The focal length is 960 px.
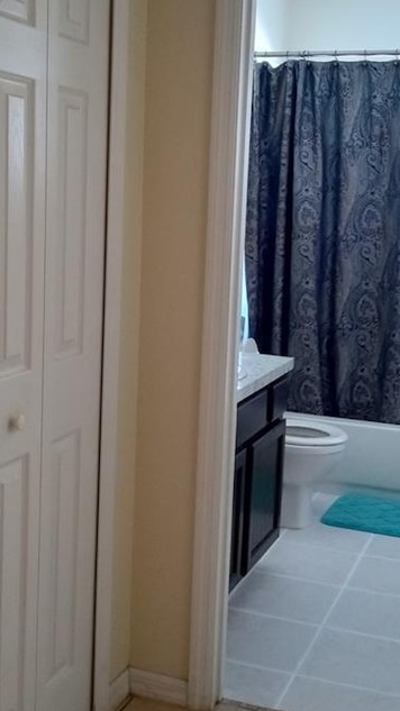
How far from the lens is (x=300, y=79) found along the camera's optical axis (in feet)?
15.7

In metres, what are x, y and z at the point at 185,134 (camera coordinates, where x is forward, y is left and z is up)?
(2.52, 0.04, 0.58)

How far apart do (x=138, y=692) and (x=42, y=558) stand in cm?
76

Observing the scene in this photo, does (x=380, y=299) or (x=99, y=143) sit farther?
(x=380, y=299)

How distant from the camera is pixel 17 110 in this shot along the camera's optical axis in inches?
77.0

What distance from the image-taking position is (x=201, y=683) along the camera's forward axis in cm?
269

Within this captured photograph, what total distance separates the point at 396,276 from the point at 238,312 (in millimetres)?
2315

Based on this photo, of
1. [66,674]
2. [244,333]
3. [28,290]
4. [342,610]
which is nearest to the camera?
[28,290]

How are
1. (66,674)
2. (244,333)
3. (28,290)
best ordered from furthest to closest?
1. (244,333)
2. (66,674)
3. (28,290)

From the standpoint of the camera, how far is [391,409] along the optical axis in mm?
4771

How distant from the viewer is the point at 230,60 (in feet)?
7.99

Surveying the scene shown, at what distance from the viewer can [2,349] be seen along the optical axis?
78.2 inches

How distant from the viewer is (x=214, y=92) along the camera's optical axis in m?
2.46

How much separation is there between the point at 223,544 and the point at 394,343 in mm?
2327

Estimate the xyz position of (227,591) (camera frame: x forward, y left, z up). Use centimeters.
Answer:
(280, -8, -68)

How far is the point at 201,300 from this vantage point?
2557 mm

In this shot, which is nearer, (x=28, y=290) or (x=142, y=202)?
(x=28, y=290)

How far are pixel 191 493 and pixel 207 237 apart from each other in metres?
0.70

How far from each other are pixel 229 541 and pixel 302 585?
0.92 metres

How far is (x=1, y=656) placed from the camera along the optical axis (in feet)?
6.90

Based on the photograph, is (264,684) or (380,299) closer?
(264,684)

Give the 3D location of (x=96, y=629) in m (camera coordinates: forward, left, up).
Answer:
(2.56, 0.27, -0.72)

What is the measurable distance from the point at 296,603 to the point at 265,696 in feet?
2.21
